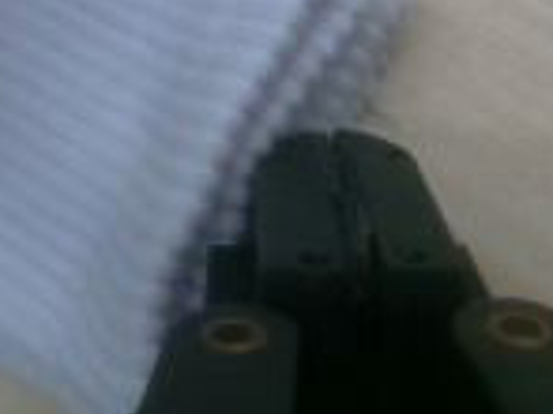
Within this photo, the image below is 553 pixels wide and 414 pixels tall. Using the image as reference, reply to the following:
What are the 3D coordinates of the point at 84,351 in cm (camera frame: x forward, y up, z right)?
(9.7, -1.7, -2.2)

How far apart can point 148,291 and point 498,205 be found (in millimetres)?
48

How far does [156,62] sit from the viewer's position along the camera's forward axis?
0.318 feet

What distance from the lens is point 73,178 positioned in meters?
0.098

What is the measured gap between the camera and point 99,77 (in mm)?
98

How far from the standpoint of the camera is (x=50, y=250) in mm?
98

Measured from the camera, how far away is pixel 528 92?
10.9cm

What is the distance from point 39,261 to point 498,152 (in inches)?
2.39

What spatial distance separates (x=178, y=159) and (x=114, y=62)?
1.6cm

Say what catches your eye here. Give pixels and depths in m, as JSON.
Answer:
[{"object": "ribbed cuff", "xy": [92, 144], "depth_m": 0.097}]

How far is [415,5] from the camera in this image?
0.363ft

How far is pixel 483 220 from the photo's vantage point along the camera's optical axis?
0.110m

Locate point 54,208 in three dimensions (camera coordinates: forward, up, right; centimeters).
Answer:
(9.8, 0.0, -2.7)

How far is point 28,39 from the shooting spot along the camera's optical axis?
10.0 cm
